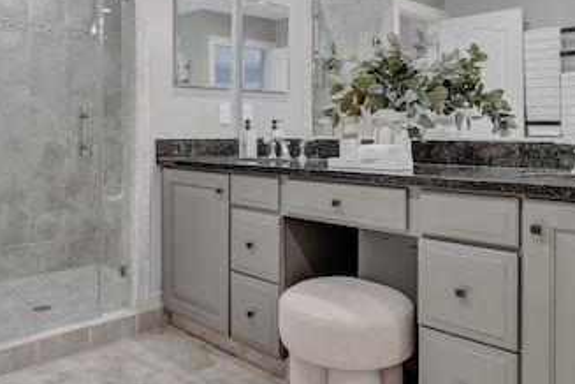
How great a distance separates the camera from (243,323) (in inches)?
97.6

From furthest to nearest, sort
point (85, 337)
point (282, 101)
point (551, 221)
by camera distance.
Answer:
point (282, 101)
point (85, 337)
point (551, 221)

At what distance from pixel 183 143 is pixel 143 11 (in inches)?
29.7

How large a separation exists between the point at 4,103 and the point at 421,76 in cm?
273

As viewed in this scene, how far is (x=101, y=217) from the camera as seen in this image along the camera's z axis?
2.89 meters

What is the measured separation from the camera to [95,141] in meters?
3.05

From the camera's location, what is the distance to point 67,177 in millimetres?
3613

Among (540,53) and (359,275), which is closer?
(540,53)

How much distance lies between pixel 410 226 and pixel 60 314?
196cm

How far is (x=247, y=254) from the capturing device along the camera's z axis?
7.97 ft

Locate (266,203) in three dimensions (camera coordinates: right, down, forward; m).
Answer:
(-0.10, 0.04, 2.32)

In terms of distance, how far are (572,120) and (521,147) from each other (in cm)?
20

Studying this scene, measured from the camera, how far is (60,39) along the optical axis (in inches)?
138

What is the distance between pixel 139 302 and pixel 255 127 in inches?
46.9

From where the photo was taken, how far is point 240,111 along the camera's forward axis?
3.16 m

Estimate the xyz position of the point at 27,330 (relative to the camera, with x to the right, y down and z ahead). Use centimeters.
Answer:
(-128, 67, 254)

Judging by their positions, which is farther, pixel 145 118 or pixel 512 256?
pixel 145 118

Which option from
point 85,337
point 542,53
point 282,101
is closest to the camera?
point 542,53

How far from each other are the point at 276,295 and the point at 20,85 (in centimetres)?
240

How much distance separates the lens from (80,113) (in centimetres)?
341

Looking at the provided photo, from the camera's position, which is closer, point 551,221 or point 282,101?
point 551,221

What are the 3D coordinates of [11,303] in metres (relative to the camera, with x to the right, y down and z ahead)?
(-1.61, 0.65, 2.98)

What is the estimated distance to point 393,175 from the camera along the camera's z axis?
190 cm
